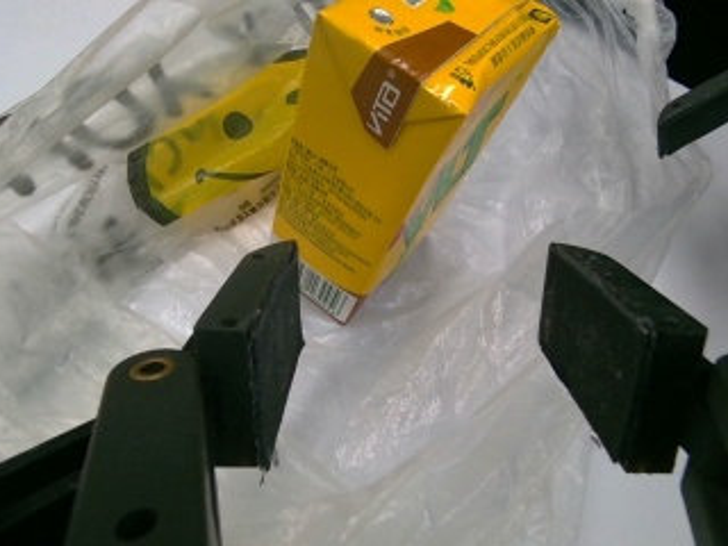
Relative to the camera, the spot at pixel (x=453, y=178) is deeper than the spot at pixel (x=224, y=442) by 9 cm.
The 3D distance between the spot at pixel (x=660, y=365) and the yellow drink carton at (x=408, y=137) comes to 7 cm.
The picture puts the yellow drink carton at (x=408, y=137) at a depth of 11 cm.
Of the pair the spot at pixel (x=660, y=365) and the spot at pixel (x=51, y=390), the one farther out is the spot at pixel (x=51, y=390).
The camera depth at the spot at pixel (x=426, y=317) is 20 cm.
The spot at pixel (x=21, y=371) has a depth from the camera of 15 cm.
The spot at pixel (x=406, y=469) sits 17 cm from the camera.
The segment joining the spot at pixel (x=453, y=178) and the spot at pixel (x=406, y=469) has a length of 10 cm.
